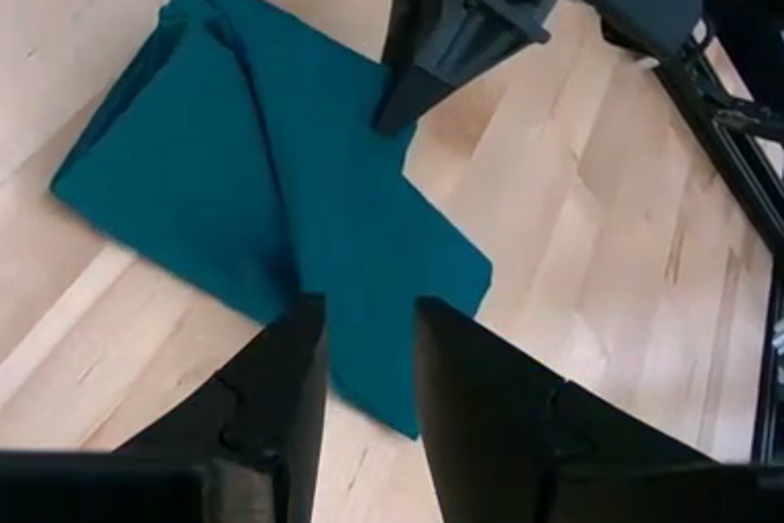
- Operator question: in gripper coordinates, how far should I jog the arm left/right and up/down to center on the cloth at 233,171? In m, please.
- Shift 0.044 m to the left and 0.033 m down.
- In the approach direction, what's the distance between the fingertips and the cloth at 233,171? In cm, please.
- 19.6 cm.
